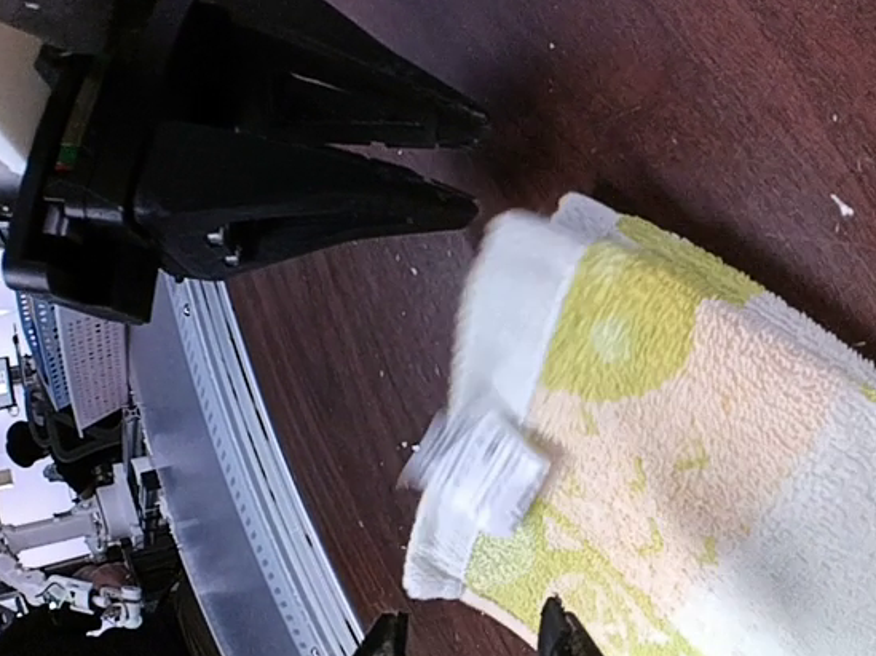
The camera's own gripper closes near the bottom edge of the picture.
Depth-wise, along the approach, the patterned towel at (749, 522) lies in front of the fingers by 0.9 cm.
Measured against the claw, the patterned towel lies right.
